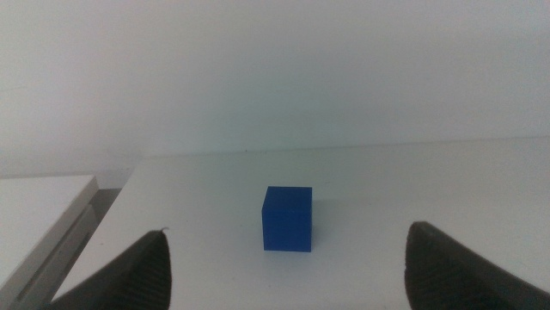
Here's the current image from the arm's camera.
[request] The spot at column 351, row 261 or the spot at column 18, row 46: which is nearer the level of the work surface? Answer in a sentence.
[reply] The one that's lower is the spot at column 351, row 261.
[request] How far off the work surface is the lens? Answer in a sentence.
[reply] The camera is 27.4 cm above the work surface.
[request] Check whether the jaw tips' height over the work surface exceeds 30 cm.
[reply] no
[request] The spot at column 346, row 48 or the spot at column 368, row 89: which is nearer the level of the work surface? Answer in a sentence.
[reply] The one that's lower is the spot at column 368, row 89.
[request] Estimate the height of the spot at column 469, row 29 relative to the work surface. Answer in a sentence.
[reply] Relative to the work surface, the height of the spot at column 469, row 29 is 17.6 cm.
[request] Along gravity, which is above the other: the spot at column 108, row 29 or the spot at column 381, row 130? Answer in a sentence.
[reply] The one that's higher is the spot at column 108, row 29.
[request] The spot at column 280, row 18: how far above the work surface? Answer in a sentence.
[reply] Relative to the work surface, the height of the spot at column 280, row 18 is 20.5 cm.
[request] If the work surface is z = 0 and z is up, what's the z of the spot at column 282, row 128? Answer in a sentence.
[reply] Relative to the work surface, the height of the spot at column 282, row 128 is 3.8 cm.
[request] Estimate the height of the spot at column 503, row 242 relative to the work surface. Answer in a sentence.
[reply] Measured up from the work surface, the spot at column 503, row 242 is at 0.0 cm.
